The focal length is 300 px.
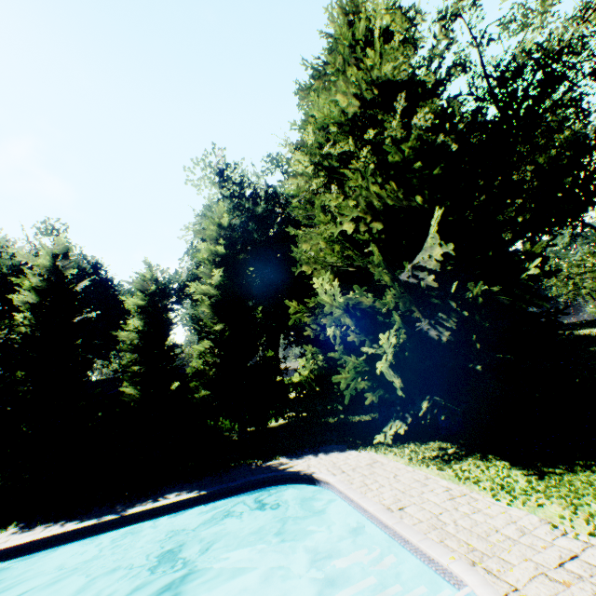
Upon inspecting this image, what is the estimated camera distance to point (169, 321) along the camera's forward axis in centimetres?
1892

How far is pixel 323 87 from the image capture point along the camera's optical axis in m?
18.7

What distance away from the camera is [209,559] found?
10273mm

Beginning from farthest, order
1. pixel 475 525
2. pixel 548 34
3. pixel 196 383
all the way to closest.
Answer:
pixel 196 383 → pixel 548 34 → pixel 475 525

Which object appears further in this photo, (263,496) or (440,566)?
(263,496)

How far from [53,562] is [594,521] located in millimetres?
14175

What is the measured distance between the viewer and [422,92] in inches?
520

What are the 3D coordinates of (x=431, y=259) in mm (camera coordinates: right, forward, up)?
(4873, 10867, 1409)

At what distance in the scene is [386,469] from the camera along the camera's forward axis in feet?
33.7

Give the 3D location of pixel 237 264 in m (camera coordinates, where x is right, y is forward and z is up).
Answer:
(-4.18, 20.72, 2.30)

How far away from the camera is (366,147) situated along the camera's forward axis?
15.6 m

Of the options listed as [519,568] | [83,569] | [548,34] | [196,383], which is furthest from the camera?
[196,383]

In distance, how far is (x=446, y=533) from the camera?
628cm

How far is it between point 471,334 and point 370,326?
3.94 meters

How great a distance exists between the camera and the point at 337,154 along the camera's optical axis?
15719 millimetres

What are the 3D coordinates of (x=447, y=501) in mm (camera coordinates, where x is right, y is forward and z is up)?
(3785, 7547, -5153)

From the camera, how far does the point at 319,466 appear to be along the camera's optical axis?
11703 mm

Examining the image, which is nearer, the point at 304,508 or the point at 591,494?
the point at 591,494

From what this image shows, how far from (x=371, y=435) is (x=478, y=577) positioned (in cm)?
1030

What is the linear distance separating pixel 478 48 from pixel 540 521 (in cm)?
1459

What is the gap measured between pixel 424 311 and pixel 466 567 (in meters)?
8.23

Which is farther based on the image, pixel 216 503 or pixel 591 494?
pixel 216 503

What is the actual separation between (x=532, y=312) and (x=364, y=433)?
10067mm
